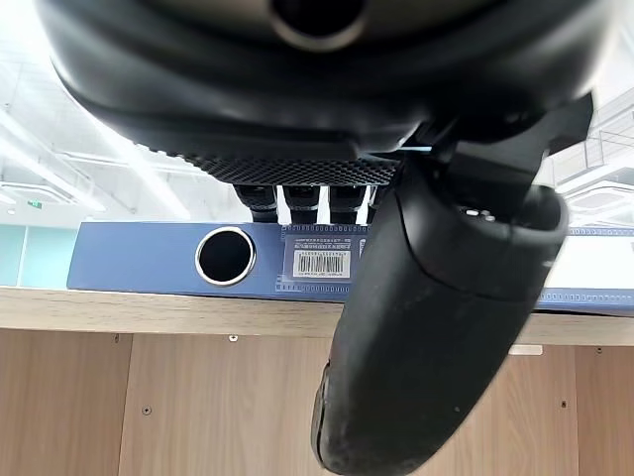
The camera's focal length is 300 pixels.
From where the picture was taken, point (99, 280) is about 15 centimetres away.
From where the picture was taken, point (230, 446) is about 37 centimetres away.
From where the picture was taken, point (499, 341) is about 6 centimetres away.
From where the picture was taken, point (520, 47) is about 4 centimetres away.
From where the picture was taken, point (65, 432) is about 26 centimetres away.
From where the picture was taken, point (243, 277) is about 14 centimetres away.
The real-world distance between point (171, 233) and point (520, 47) is approximately 15 centimetres.
The estimated depth of point (171, 233) from the camera is 15 centimetres.
